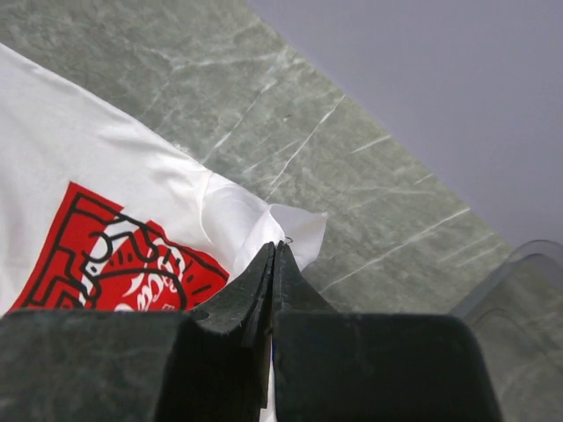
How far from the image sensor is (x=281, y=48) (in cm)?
54.0

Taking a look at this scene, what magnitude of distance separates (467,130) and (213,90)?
35.6cm

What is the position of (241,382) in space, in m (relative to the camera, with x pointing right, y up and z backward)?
(-0.008, -0.030, -0.060)

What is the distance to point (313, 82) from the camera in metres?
0.53

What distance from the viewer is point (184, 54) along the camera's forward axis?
54.0cm

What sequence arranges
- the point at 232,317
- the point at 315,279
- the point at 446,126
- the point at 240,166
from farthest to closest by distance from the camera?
the point at 240,166, the point at 315,279, the point at 446,126, the point at 232,317

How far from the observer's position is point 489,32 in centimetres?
28.8

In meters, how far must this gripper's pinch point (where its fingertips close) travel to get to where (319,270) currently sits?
0.32

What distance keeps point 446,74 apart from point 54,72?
0.56 m

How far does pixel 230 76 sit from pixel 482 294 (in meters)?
0.48

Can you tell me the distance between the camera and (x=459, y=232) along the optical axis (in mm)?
471

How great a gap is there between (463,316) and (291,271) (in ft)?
1.38

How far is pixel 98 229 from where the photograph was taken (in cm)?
46.8

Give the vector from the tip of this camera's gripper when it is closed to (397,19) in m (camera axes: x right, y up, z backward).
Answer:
(0.118, 0.215, -0.205)

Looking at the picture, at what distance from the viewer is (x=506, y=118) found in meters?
0.34

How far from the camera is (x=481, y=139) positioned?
1.252 ft

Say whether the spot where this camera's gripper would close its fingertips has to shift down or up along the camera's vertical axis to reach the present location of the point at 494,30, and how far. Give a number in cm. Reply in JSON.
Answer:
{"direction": "up", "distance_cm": 16.7}

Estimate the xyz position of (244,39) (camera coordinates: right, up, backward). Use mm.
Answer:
(-69, 270, -545)

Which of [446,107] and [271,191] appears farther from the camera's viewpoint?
[271,191]

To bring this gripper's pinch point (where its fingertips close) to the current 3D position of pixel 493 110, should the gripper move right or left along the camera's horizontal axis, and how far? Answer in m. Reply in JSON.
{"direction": "right", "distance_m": 0.209}

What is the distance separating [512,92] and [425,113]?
0.382 ft

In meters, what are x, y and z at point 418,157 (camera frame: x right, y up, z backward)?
(0.186, 0.074, -0.496)

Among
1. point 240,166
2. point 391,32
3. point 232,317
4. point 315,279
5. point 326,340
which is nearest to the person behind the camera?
point 326,340

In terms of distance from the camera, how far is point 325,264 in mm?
463

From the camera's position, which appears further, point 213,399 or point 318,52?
point 318,52

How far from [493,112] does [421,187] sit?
159 mm
